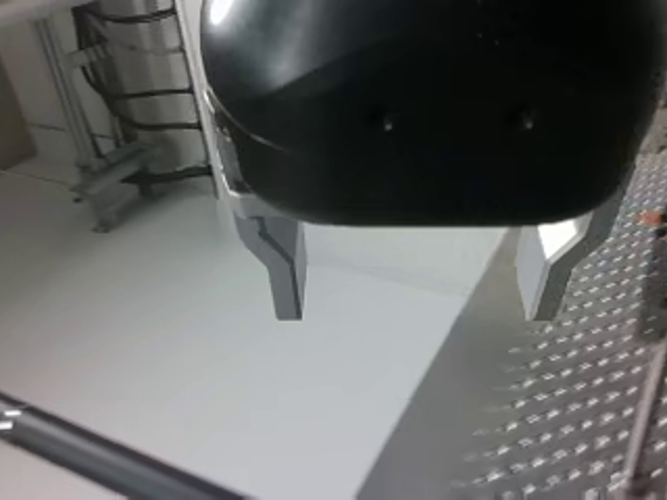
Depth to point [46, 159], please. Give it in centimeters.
259.4 centimeters

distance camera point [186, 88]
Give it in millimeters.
1979 millimeters

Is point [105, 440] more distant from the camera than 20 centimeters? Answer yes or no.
yes

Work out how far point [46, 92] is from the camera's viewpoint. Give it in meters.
2.399 meters

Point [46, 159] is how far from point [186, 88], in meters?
0.931 meters

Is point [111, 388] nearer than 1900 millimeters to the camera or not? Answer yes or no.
yes

